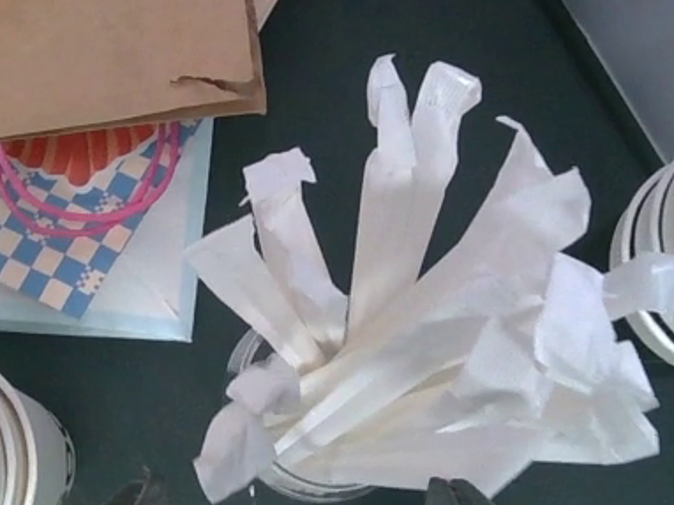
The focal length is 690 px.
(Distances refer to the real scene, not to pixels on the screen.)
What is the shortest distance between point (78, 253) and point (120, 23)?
11.1cm

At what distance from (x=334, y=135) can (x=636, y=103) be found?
0.193 m

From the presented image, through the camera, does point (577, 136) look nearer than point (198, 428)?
No

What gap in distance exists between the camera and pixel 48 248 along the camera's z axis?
0.993 feet

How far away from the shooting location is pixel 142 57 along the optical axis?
0.315 meters

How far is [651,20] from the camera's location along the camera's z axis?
1.332 ft

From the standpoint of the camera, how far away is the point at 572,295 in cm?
11.8

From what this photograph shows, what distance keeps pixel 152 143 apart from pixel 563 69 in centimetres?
23.7

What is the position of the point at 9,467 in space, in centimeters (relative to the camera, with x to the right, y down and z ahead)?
(-9.9, 6.5, 19.8)

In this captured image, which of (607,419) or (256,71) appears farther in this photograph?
(256,71)

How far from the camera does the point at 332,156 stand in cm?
37.5

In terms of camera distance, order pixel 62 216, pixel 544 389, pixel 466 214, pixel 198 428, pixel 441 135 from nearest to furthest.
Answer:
pixel 544 389 → pixel 441 135 → pixel 62 216 → pixel 198 428 → pixel 466 214

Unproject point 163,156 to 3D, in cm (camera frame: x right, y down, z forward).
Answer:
(-8.2, -4.5, 32.3)

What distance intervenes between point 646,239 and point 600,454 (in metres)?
0.133

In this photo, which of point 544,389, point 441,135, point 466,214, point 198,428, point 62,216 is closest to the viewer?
point 544,389

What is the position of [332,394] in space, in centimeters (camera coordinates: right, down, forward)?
(-0.1, 3.3, 16.2)

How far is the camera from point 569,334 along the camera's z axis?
0.115 m

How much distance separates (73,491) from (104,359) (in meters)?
0.064

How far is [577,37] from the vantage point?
41.7 centimetres

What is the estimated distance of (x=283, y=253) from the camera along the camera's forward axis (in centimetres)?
14.4

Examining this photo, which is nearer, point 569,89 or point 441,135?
point 441,135

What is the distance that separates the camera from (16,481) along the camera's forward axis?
0.202 m

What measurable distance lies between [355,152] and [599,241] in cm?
13.8
